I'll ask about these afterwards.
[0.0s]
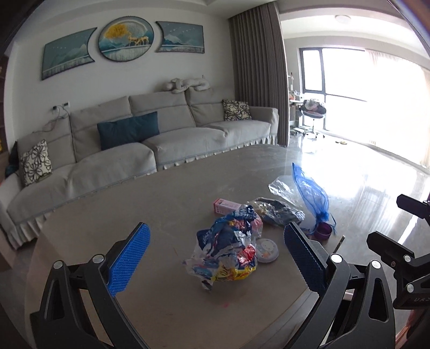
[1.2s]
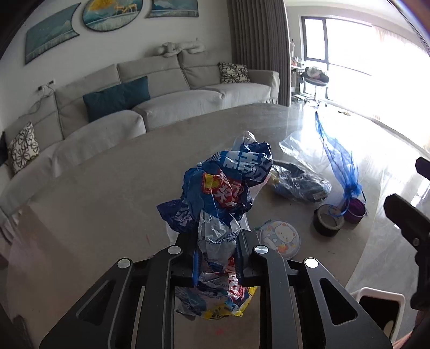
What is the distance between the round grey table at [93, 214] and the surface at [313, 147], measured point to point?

about 55.2 cm

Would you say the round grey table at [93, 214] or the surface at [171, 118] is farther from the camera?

the surface at [171, 118]

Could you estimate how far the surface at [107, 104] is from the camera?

about 114.0 cm

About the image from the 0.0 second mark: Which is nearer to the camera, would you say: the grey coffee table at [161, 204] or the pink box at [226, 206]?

the pink box

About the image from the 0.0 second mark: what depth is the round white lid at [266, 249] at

about 29.7 cm

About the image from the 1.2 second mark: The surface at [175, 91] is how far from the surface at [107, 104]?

about 77.6 cm

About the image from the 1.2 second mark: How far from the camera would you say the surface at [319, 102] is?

about 271.1 cm

